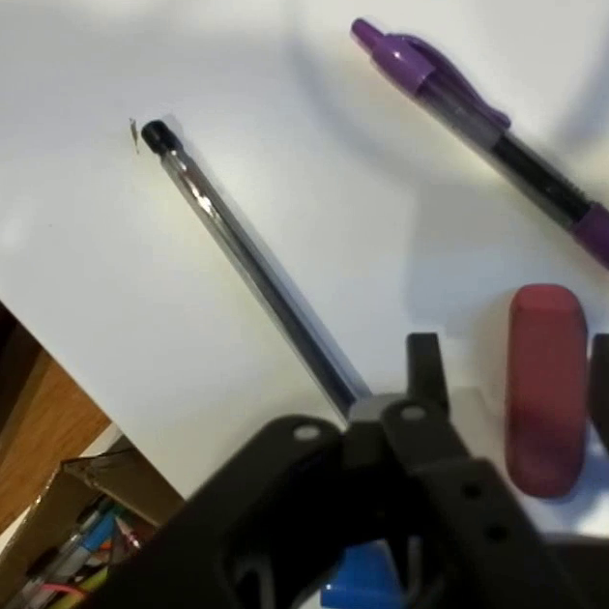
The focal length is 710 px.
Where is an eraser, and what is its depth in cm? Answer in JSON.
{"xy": [547, 388], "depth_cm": 18.8}
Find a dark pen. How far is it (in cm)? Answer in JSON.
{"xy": [248, 261], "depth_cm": 20.9}
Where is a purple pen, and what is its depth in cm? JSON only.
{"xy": [540, 180], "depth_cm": 20.4}
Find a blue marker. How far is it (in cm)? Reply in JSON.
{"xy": [363, 580], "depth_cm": 18.6}
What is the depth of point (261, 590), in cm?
9.7
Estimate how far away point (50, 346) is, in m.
0.21
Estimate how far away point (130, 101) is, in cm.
21.8
